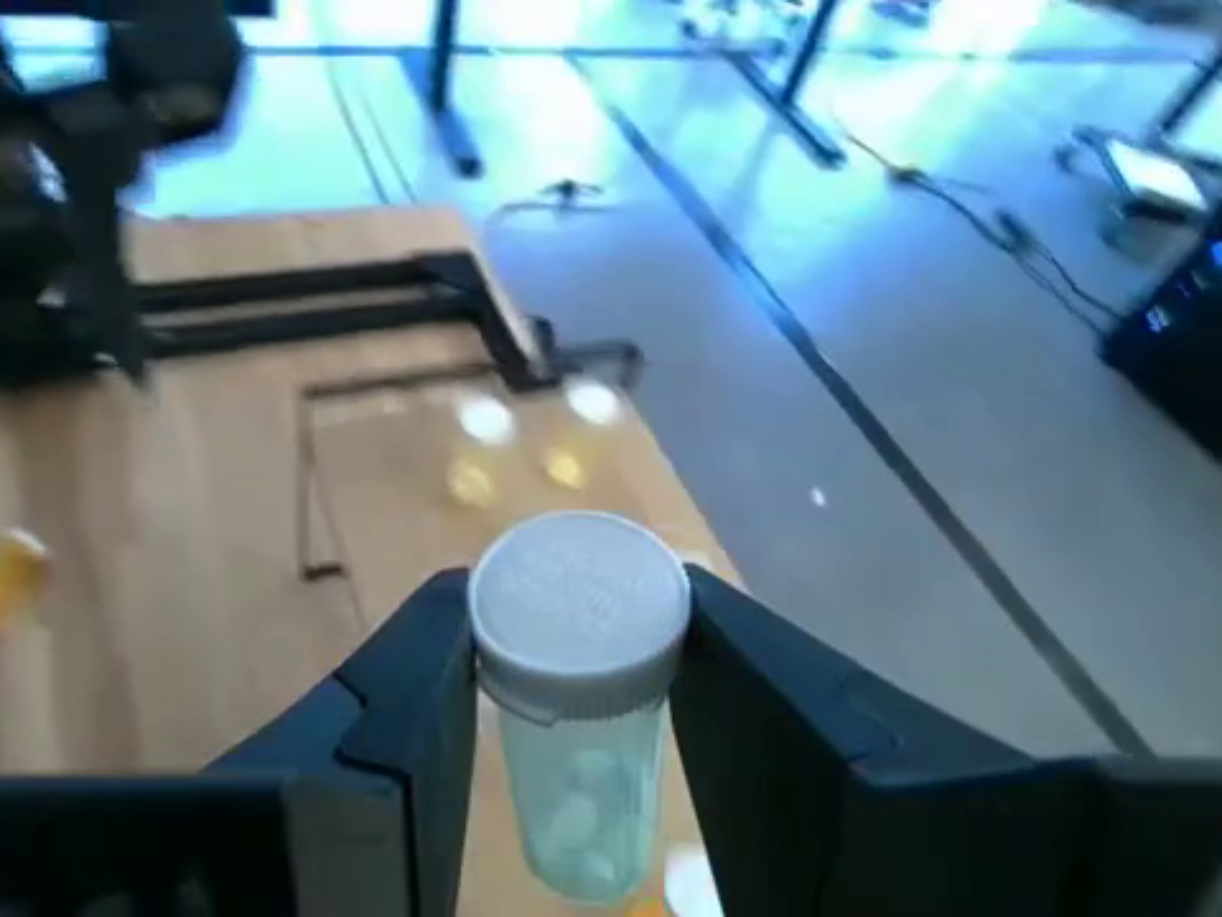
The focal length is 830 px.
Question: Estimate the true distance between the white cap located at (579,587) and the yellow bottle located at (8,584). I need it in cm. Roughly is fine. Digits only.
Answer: 52

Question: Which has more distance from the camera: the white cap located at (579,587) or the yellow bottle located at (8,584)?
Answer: yellow bottle

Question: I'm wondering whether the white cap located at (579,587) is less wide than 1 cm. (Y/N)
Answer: N

